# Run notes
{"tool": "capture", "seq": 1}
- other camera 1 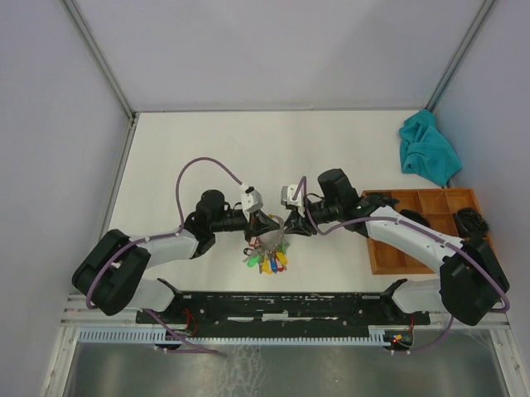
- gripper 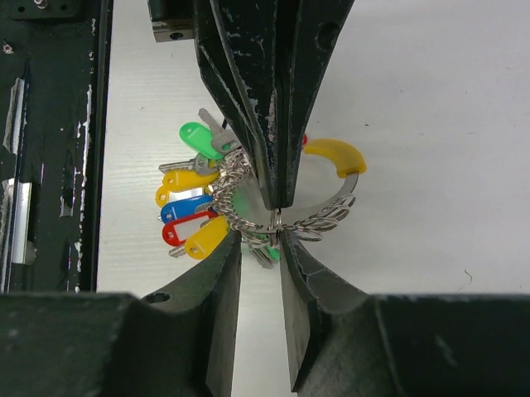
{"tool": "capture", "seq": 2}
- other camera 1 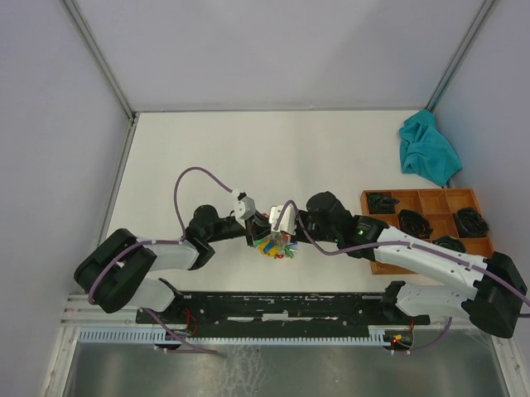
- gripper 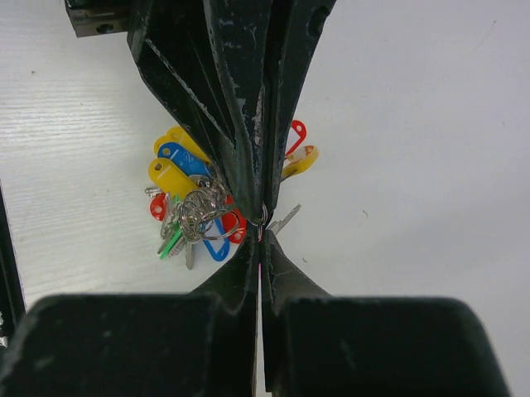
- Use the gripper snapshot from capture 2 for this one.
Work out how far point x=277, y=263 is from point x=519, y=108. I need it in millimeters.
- about 491 mm
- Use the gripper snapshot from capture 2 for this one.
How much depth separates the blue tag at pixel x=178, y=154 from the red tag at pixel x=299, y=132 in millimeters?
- about 44 mm
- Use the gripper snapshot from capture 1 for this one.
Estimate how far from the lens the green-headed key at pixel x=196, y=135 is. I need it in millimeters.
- about 272 mm
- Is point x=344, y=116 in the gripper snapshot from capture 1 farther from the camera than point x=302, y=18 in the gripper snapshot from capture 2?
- yes
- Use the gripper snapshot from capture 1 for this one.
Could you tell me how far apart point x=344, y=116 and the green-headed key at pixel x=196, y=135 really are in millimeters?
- about 130 mm
